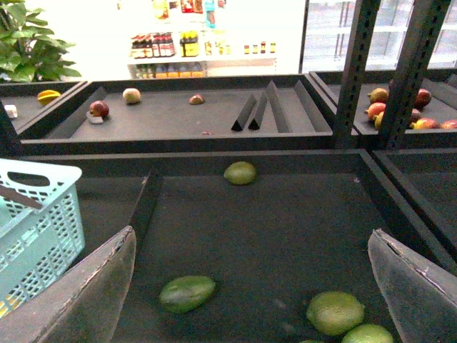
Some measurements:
Distance of the lemon seen at 333,312 from the gripper fingertips?

415 mm

